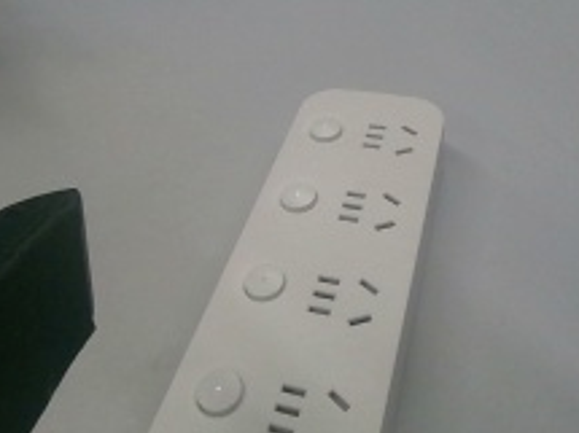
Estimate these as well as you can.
pixel (106, 103)-pixel (302, 119) closer to camera	Pixel (302, 119).
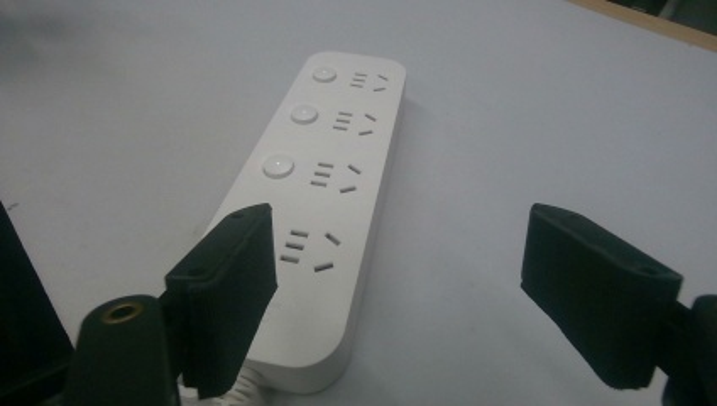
pixel (125, 75)-pixel (43, 181) closer to camera	Pixel (43, 181).
